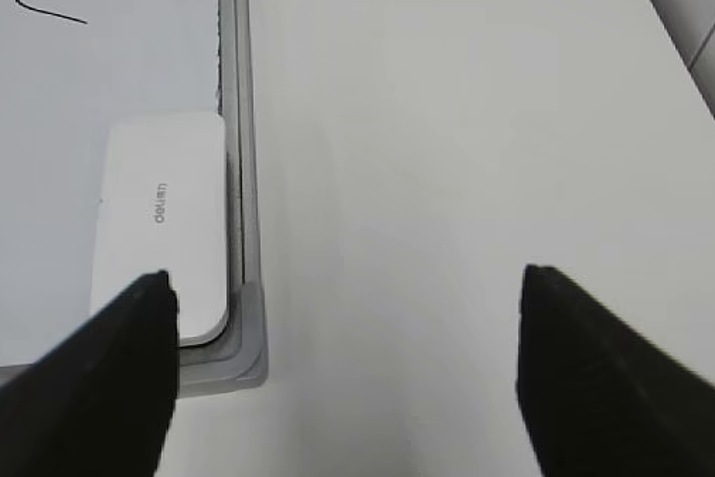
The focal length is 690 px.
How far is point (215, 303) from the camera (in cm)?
31.2
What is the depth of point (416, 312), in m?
0.352
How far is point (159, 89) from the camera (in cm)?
42.4
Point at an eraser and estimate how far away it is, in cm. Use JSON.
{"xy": [164, 222], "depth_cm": 33.0}
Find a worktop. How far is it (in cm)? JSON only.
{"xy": [462, 112], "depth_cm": 43.2}
